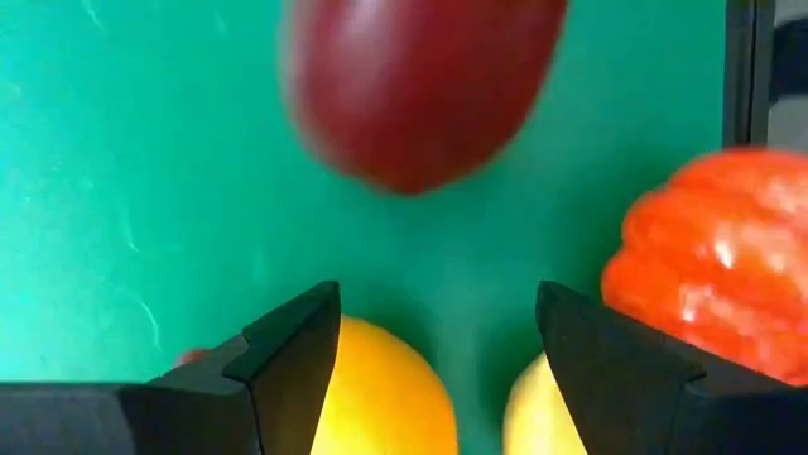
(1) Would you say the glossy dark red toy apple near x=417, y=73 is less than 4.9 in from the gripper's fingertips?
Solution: yes
